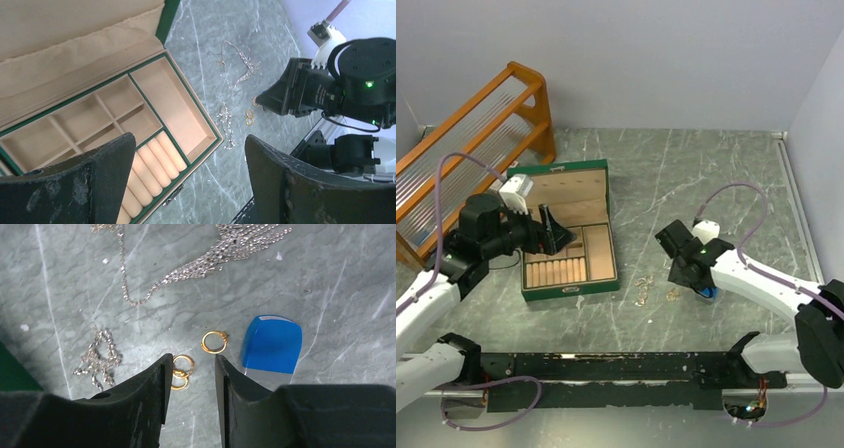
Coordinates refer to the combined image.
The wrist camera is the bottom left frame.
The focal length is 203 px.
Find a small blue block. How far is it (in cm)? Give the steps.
Position in the image: (272, 345)
Opposite edges: (268, 370), (275, 316)
Size in the image = sqrt((275 - 268)^2 + (370 - 316)^2) = 54 px
Real size: about 4.4 cm
Depth = focal length * real size / size in the image = 203 * 4.4 / 54 = 16.5 cm
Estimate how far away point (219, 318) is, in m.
0.172
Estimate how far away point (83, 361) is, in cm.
18.8
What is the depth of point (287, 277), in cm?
16.0
